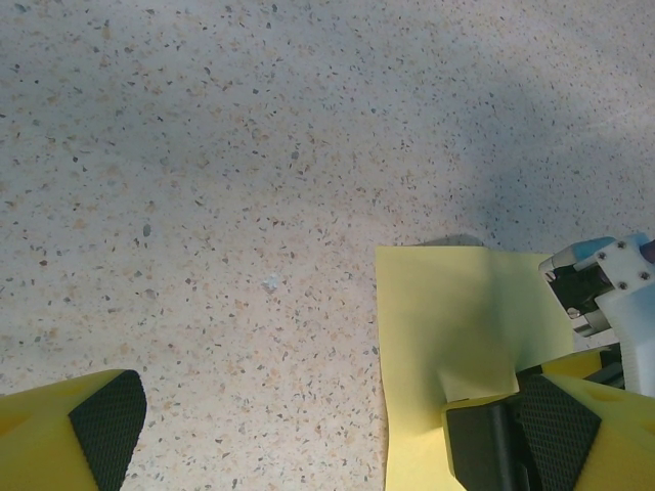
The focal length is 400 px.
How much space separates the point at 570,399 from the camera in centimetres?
7.4

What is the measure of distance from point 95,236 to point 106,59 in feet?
0.268

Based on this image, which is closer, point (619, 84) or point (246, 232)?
point (246, 232)

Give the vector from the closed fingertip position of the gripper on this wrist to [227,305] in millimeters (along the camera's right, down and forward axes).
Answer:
(-50, -5, 100)

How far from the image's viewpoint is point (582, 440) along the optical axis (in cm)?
7.1

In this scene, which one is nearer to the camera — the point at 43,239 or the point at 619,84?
the point at 43,239

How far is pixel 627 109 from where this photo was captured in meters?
0.383

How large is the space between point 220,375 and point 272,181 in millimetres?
100

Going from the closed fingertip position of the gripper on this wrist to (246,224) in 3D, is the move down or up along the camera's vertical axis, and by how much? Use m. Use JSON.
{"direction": "up", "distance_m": 0.045}

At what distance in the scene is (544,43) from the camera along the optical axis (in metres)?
0.333

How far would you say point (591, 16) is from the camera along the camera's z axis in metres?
0.370

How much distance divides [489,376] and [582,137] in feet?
0.750

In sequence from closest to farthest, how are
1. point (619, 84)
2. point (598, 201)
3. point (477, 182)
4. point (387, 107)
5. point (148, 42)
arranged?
point (148, 42) < point (387, 107) < point (477, 182) < point (598, 201) < point (619, 84)

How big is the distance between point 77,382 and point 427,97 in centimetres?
25.3

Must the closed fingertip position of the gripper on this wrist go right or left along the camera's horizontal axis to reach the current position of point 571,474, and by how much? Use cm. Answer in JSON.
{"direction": "right", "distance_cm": 4.5}

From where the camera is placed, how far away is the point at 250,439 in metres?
0.191

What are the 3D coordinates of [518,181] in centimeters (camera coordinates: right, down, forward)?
(14.4, -4.8, 29.9)

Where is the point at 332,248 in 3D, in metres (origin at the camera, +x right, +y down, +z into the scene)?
(0.003, 0.002, 0.222)

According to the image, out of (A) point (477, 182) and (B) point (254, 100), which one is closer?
(B) point (254, 100)

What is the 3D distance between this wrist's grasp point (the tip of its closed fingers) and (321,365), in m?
0.123

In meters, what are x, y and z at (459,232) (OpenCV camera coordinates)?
(0.088, -0.008, 0.266)

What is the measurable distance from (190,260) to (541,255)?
10.07 inches

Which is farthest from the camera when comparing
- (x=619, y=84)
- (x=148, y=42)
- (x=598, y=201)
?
(x=619, y=84)

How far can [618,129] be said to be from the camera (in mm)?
372

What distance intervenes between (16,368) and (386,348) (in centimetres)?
17.4

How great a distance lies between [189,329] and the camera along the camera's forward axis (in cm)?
18.4

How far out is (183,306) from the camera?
0.604ft
